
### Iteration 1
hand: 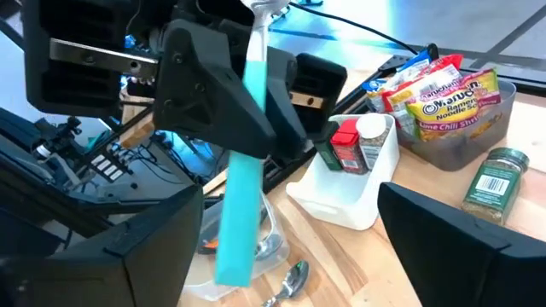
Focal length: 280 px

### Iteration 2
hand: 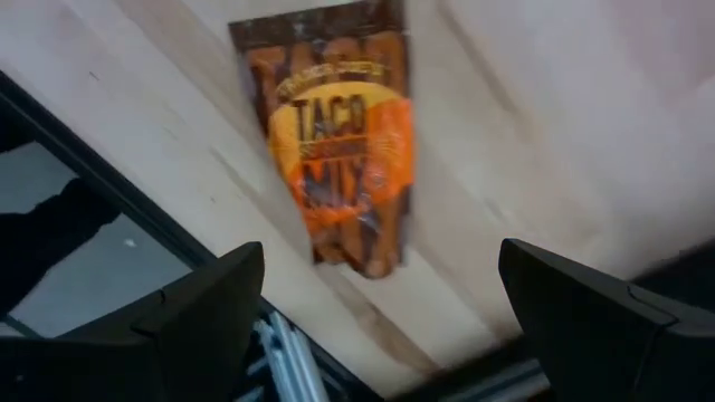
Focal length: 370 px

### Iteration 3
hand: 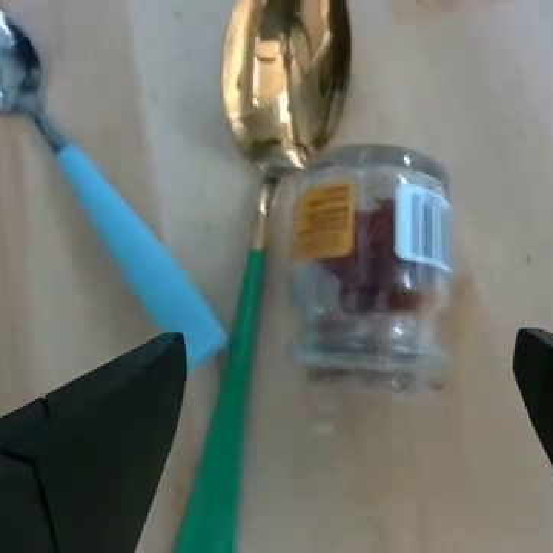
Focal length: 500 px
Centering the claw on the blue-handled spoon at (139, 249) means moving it 6.3 cm to the left and 1.0 cm up.
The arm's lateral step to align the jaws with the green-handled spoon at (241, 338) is 3.2 cm to the left.
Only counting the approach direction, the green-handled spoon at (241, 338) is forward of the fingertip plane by 3.4 cm.
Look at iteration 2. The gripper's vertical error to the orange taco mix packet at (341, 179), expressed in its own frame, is 0.4 cm up.
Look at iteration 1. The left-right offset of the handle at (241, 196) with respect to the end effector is 2.4 cm to the left.
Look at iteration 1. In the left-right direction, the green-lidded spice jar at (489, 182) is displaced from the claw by 26.9 cm to the right.
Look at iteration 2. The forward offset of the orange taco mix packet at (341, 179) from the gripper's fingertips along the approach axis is 6.6 cm.
